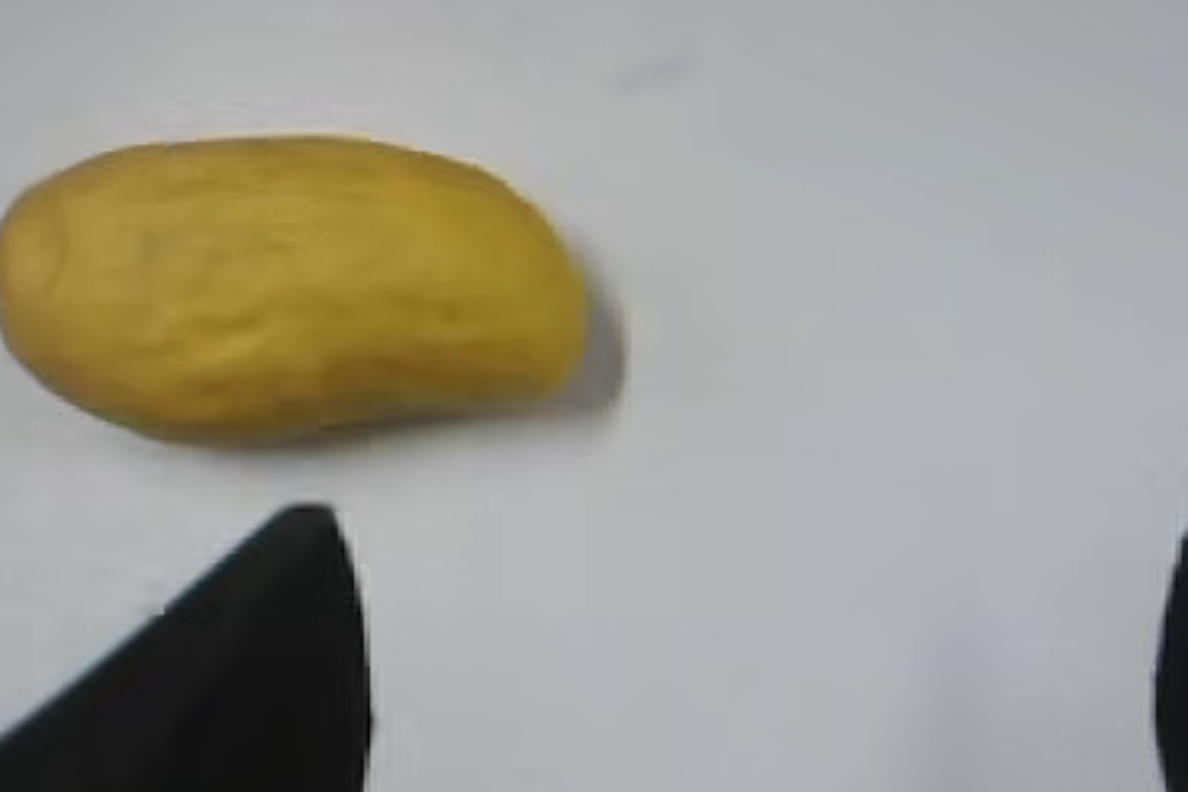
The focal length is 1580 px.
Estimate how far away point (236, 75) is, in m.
0.418
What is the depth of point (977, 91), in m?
0.399
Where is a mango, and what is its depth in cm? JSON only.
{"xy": [284, 281], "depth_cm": 32.0}
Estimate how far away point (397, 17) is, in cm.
42.0
